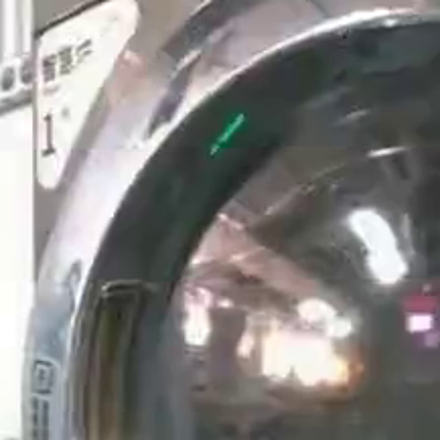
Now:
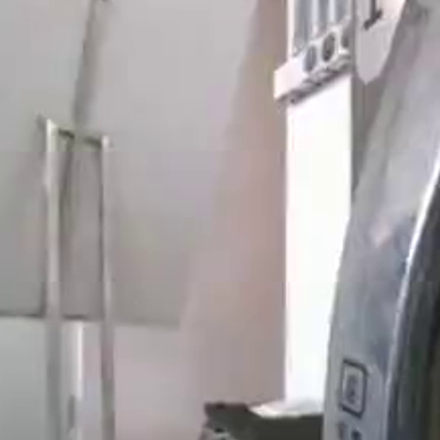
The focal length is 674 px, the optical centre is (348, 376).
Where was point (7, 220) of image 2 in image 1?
out of view
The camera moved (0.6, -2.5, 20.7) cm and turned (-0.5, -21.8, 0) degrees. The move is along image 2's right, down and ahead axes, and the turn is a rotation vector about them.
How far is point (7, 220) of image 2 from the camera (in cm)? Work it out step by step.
Match in image 1: out of view, so can't triangulate
Depth by eye: about 129.6 cm
